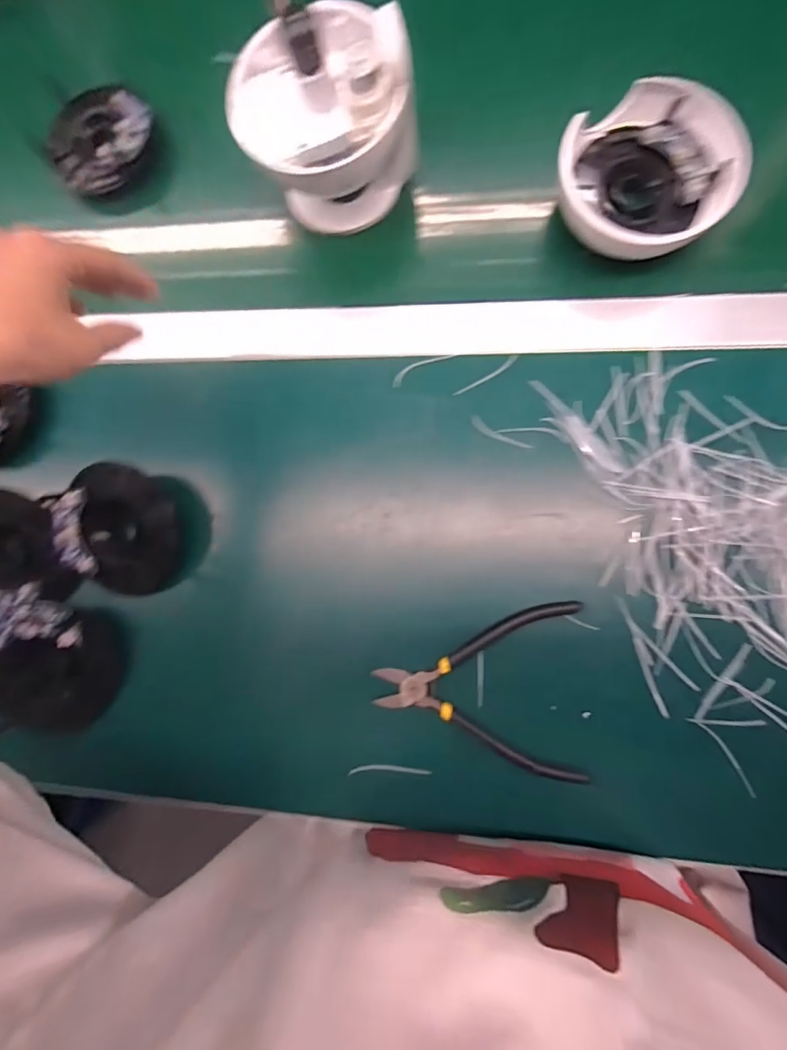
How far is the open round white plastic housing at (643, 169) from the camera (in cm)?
31.5
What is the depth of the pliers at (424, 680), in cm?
30.8
